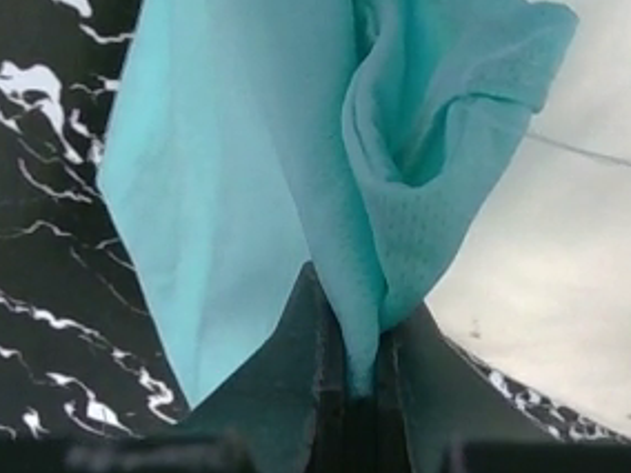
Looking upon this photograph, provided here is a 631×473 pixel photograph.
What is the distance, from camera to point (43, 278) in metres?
0.46

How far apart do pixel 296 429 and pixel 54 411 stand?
456 millimetres

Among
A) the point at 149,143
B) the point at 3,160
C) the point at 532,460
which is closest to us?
the point at 532,460

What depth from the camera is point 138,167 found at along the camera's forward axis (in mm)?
341

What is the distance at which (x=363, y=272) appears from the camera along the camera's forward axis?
4.79 inches

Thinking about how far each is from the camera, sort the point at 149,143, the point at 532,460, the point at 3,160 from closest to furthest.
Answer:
the point at 532,460 → the point at 149,143 → the point at 3,160

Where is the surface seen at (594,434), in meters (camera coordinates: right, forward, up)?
(0.130, 0.403, -0.091)

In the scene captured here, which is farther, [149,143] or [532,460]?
[149,143]

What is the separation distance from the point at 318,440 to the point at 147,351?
39.8cm

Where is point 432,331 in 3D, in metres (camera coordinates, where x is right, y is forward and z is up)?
(0.015, 0.111, -0.012)

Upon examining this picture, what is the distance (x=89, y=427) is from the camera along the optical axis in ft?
1.65

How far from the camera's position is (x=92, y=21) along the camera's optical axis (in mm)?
384

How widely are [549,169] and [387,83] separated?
18.4cm

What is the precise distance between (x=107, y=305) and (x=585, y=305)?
0.25 m

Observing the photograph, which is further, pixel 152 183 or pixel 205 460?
pixel 152 183

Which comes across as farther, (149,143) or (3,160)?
(3,160)

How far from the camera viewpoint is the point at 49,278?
46.2 centimetres

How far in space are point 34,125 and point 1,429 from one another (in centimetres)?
20.3

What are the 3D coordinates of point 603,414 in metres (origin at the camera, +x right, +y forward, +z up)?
(0.121, 0.365, -0.074)

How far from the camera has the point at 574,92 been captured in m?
0.29

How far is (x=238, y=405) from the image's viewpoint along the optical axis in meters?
0.09

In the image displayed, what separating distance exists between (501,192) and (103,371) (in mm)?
261

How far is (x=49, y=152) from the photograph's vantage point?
42.4 cm
